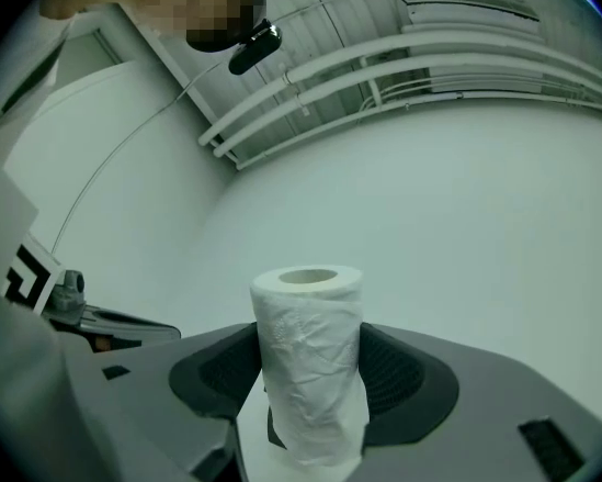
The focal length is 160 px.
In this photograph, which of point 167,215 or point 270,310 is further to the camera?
point 167,215

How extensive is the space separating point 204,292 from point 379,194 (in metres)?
0.866

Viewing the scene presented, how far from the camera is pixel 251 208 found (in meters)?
0.968

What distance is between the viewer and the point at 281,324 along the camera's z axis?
3.02 inches

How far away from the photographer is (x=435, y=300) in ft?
0.954

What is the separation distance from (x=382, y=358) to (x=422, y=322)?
330 mm

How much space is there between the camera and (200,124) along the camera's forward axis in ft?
4.286

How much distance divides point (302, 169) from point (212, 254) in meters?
0.720

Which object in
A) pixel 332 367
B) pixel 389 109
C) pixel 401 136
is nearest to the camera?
pixel 332 367

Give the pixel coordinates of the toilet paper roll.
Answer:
[309,352]

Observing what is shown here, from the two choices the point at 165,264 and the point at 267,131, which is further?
the point at 267,131

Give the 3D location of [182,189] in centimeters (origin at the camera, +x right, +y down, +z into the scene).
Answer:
(-91.1, -39.7, 111.3)

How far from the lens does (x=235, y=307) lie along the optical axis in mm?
564

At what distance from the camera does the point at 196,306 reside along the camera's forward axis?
0.680m

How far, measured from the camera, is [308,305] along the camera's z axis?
7.5 cm

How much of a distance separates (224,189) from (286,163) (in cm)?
72.8

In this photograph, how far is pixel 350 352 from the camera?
3.17 inches

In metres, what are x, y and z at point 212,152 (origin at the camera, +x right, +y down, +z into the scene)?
(-0.870, -0.864, 1.422)
